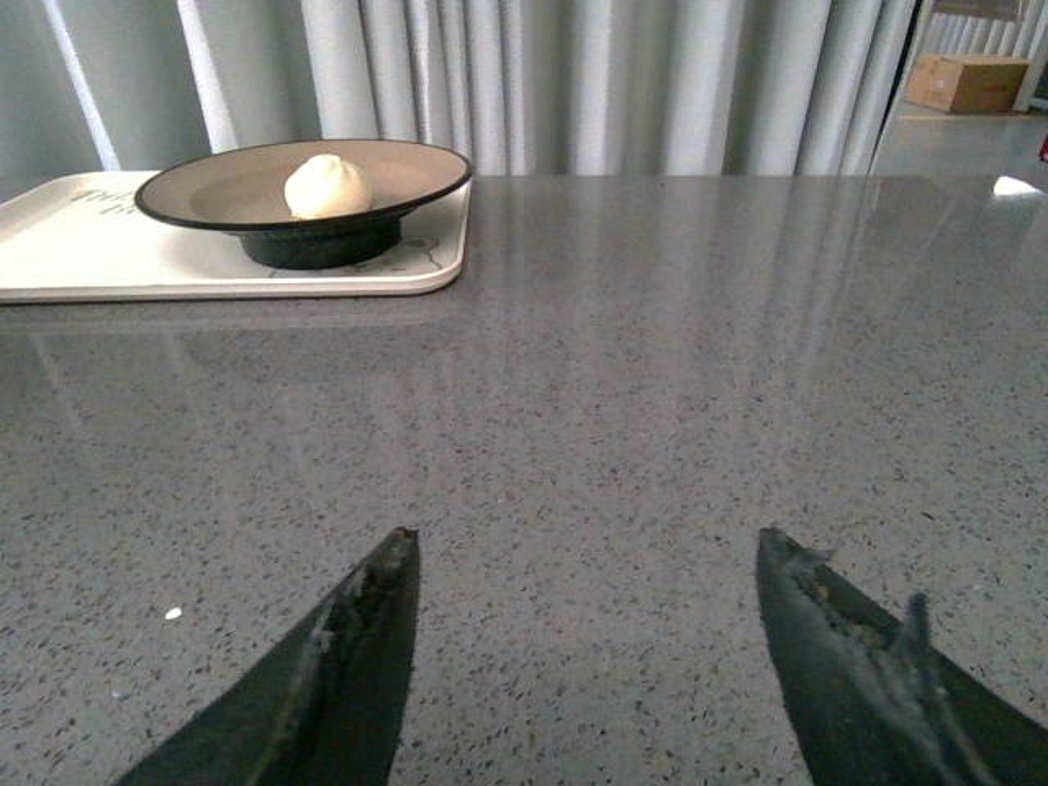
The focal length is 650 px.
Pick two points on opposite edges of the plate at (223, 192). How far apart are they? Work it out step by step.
Physical size ≈ 17.6 cm
Edges: (149, 217), (443, 196)
Size in pixels = sqrt((443 - 149)^2 + (217 - 196)^2) = 295 px
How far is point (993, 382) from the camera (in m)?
0.323
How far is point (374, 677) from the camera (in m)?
0.075
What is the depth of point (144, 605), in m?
0.206
